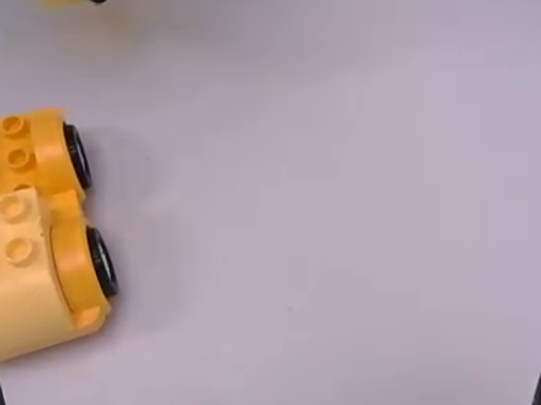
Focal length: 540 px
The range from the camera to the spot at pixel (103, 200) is 22.4 cm.
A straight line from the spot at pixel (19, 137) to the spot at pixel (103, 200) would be 4.0 cm long.
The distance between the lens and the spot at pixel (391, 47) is 27.1 cm.
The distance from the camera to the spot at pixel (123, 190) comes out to 22.7 cm.
